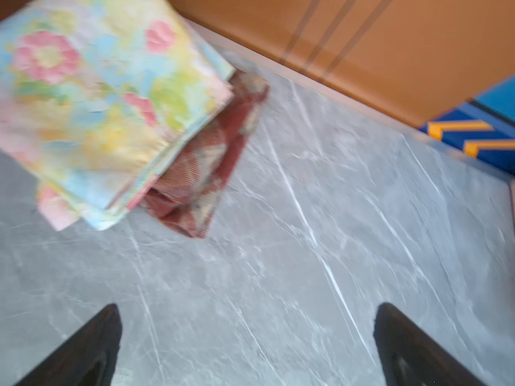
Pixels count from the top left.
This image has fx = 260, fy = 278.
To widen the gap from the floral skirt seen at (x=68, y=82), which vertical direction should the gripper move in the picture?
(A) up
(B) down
(B) down
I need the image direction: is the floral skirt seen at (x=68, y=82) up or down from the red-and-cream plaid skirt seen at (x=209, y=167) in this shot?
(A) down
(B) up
(B) up
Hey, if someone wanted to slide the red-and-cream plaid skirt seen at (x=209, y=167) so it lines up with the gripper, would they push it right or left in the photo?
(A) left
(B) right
(B) right
